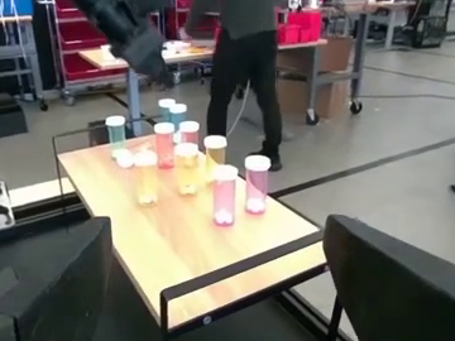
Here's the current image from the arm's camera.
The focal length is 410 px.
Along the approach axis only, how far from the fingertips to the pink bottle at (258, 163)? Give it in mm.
312
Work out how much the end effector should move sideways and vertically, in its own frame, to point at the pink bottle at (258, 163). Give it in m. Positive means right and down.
+0.075, +0.100
